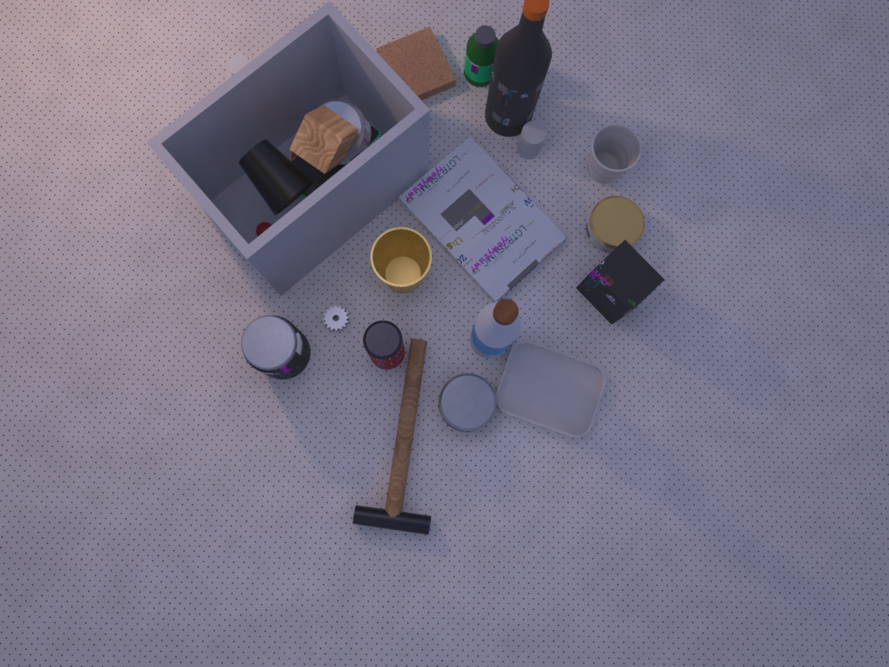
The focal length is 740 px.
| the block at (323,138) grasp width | 6.8 cm |
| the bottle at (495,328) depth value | 94.3 cm |
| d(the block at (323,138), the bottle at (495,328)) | 33.1 cm |
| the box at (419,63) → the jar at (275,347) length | 51.4 cm |
